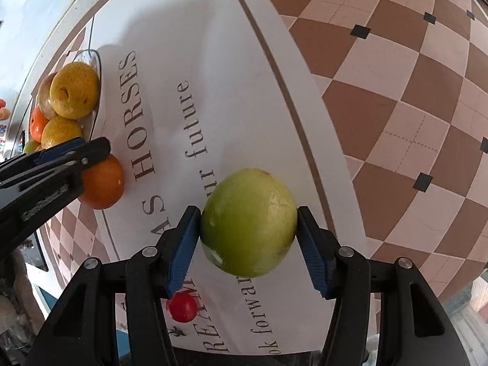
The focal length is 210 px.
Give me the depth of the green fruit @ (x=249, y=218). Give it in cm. 9.4 cm
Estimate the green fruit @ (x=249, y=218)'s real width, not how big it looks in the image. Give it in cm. 4.8 cm
